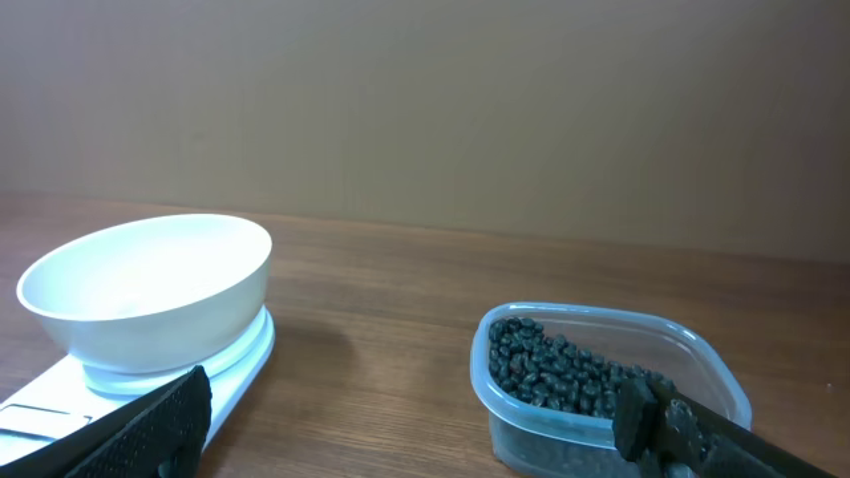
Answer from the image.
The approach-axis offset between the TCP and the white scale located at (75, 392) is sixteen centimetres.
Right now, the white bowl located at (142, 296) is thirty-eight centimetres from the gripper tips.
